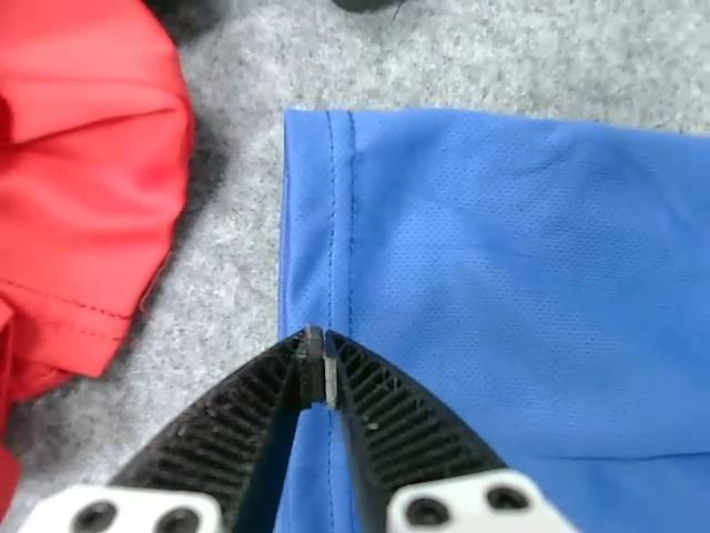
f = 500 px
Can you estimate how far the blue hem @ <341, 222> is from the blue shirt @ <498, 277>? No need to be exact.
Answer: 5 cm.
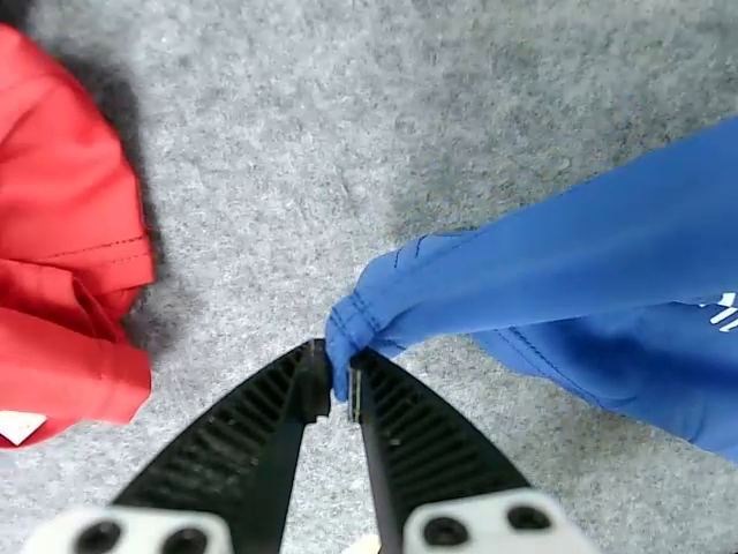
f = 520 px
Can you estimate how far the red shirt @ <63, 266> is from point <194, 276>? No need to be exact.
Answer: 4 cm.
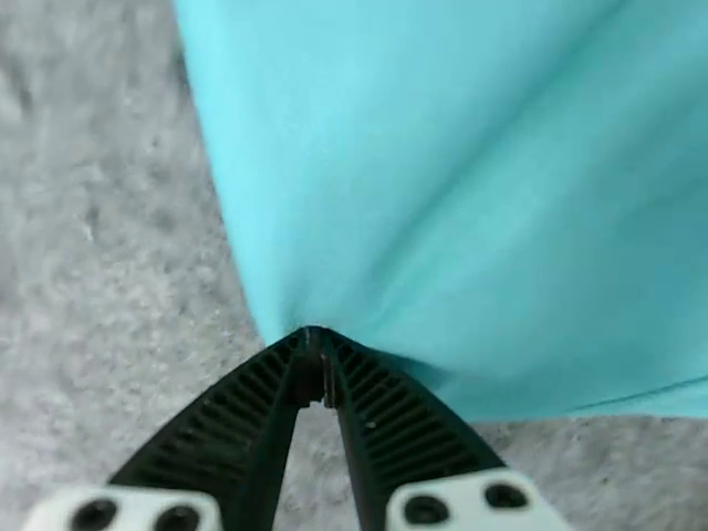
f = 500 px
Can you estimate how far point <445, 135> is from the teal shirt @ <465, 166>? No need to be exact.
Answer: 1 cm.
